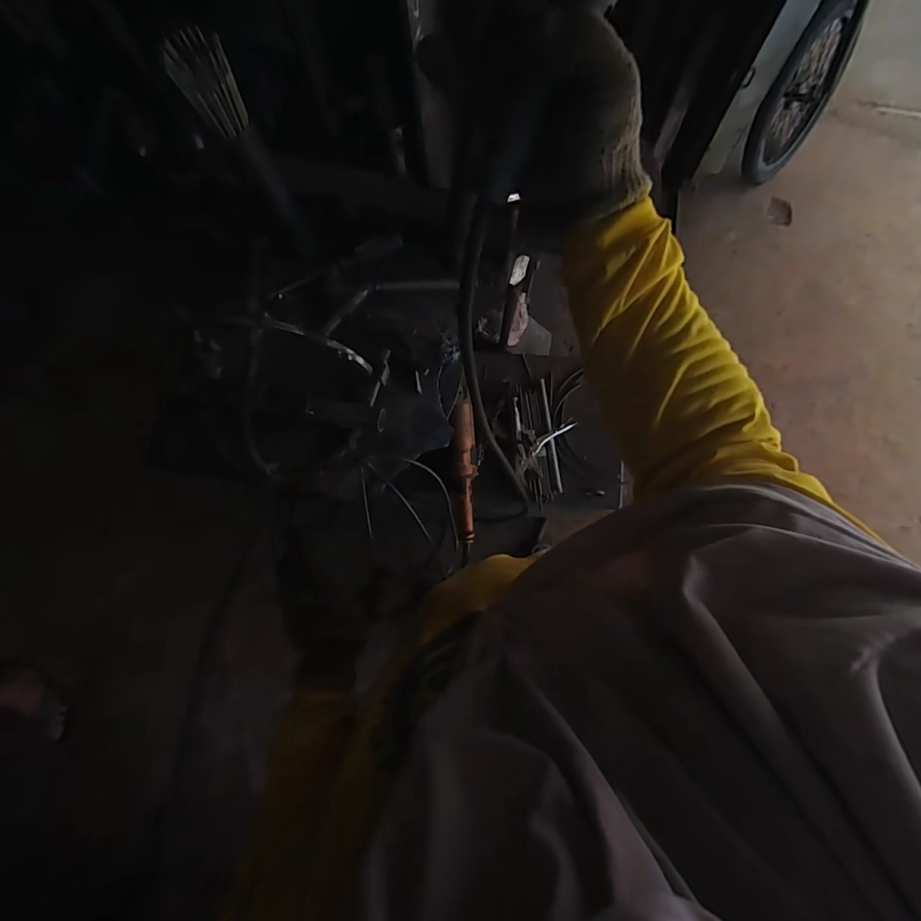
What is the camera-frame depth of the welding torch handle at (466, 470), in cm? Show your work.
Opposite edges: (461, 397), (468, 545)
True size across the view ≈ 29.3 cm
Size in pixels = √((468 - 461)² + (545 - 397)²) = 148 px
Focal length ≈ 440 px
Distance = focal length · true size / size in pixels = 440 · 29.3 / 148 = 87.1 cm
